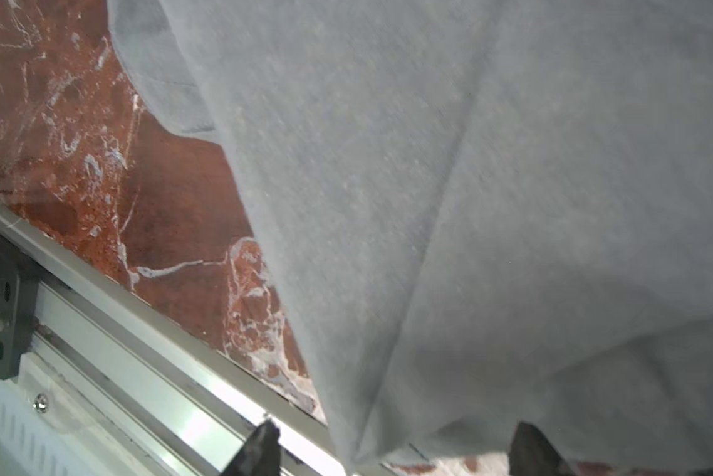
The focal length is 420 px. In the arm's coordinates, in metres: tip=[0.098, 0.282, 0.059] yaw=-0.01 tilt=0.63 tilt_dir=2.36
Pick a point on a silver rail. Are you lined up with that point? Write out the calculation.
Silver rail: pixel (131, 318)
Where the gripper would land if it went straight down: (455, 359)
Gap right in the image ≈ -0.165 m
Gap up in the image ≈ -0.010 m, after correcting for the viewing angle (in raw pixels, the point is above the landing spot)
Image right, in the arm's axes = (cos(yaw), sin(yaw)) = (cos(-0.01), sin(-0.01)) = (1.000, -0.010)
Image up, in the arm's axes = (-sin(yaw), cos(yaw)) = (0.010, 1.000)
Move = gap right × image right + gap up × image up = -0.165 × (1.000, -0.010) + (-0.010) × (0.010, 1.000) = (-0.165, -0.008) m
Goal = tip + move = (0.098, 0.282) + (-0.165, -0.008) = (-0.067, 0.274) m
Length of the move = √((-0.165)² + (-0.008)²) = 0.165 m
Lined up (within 0.02 m)? 0.165 ≥ 0.02, so no
